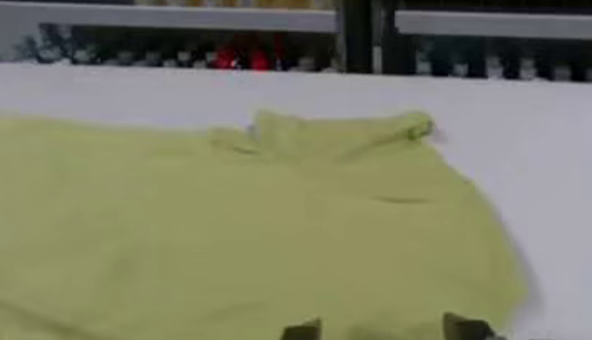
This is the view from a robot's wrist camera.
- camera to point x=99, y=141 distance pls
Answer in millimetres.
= 503
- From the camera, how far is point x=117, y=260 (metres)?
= 0.360
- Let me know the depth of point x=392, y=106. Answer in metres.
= 0.522
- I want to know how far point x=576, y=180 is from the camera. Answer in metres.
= 0.391
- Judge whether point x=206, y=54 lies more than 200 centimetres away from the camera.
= No
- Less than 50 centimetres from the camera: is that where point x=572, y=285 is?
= Yes
